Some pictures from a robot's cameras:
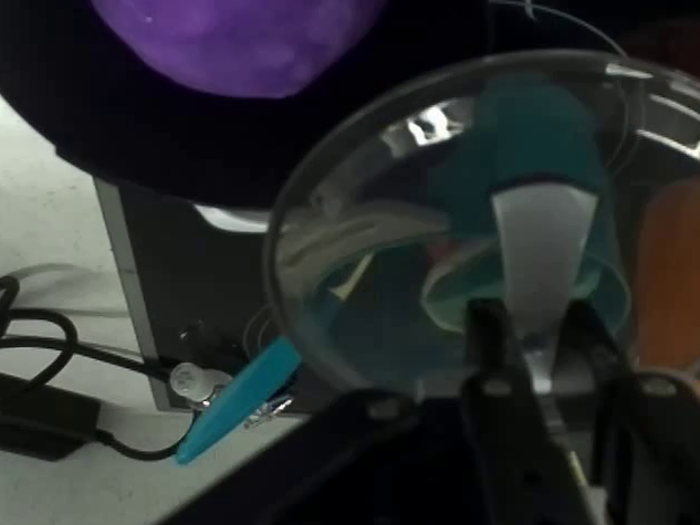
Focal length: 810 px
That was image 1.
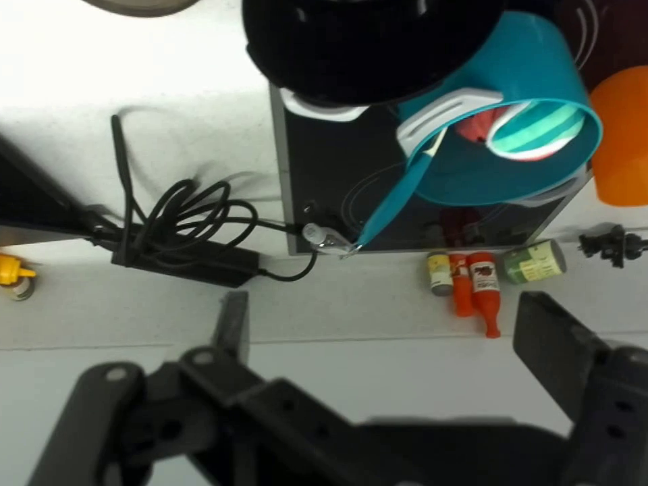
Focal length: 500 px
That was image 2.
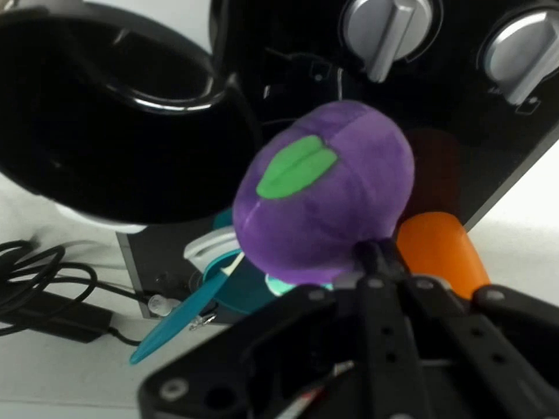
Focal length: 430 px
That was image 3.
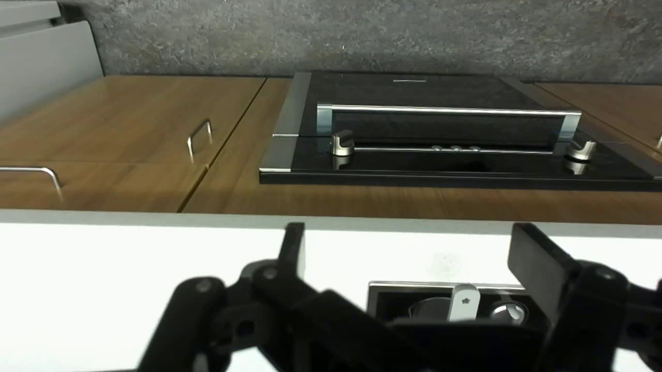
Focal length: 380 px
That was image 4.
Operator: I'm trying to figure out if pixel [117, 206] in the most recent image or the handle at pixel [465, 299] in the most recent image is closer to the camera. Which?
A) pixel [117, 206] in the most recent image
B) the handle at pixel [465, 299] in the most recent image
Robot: B
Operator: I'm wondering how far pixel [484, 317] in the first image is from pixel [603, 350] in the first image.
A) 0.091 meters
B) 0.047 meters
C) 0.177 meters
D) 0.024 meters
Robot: D
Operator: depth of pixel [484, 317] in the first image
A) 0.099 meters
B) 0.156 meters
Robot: B
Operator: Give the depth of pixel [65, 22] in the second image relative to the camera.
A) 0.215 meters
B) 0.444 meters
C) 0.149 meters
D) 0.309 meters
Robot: D
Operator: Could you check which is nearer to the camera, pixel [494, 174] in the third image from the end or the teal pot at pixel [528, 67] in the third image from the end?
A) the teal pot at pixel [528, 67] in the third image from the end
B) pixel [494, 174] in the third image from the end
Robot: A
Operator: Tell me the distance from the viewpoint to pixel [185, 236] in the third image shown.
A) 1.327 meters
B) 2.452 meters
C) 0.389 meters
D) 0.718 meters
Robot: C
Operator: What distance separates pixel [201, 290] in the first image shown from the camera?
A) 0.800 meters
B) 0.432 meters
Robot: B
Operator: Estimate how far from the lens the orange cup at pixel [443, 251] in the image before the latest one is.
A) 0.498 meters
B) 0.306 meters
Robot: B
